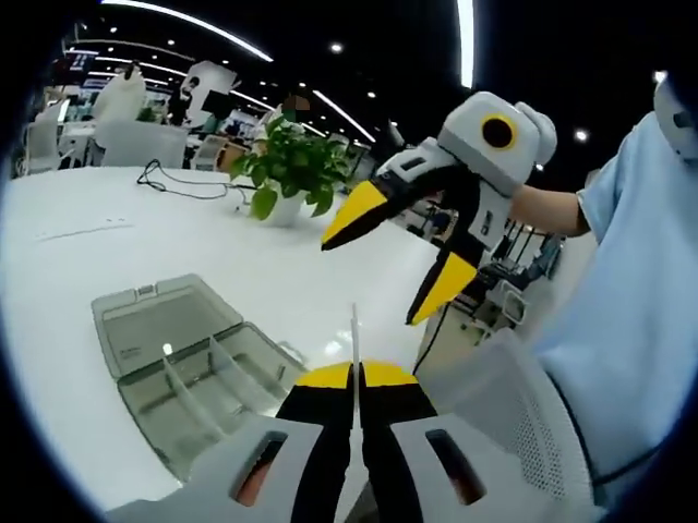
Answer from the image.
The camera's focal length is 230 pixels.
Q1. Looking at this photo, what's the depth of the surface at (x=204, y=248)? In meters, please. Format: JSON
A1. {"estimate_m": 0.38}

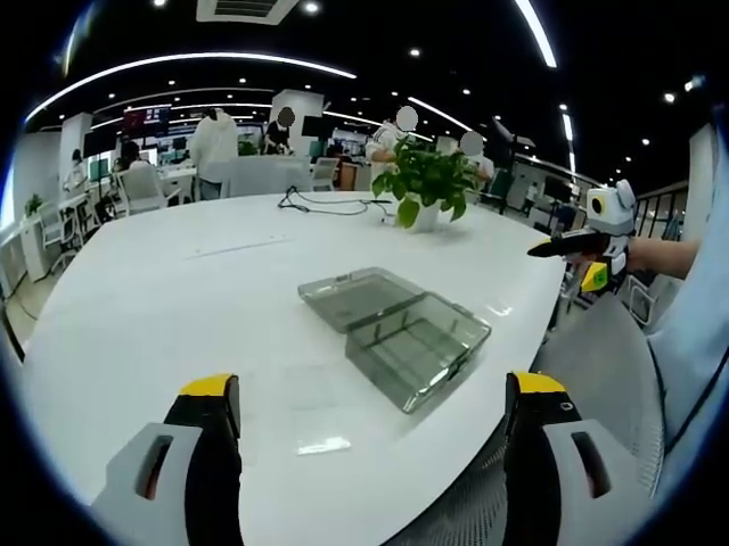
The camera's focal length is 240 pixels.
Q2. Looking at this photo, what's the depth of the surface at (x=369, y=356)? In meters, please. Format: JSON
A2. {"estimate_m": 0.23}

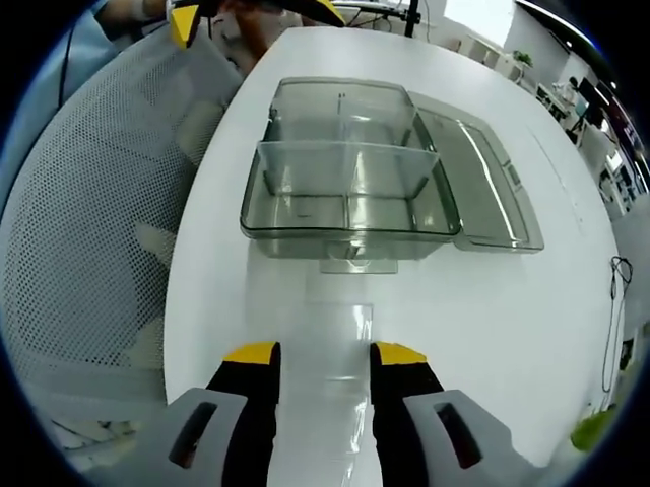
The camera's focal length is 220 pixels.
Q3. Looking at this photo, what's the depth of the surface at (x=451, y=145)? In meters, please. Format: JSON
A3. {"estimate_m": 0.15}

